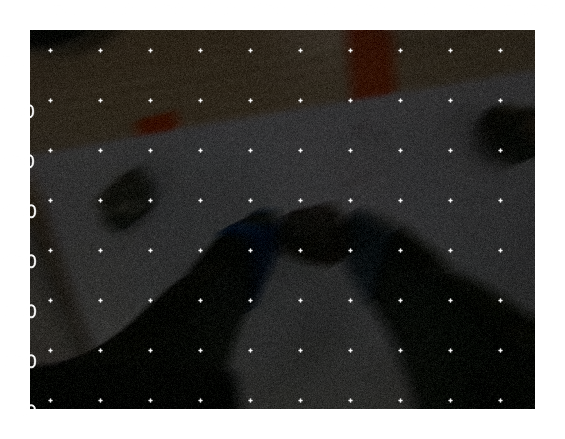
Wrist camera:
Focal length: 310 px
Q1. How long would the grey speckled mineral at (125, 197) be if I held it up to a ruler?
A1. 0.03 meters

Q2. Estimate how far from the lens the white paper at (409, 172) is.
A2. 0.15 meters

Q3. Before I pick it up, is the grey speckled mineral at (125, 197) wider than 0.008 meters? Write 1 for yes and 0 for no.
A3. 1

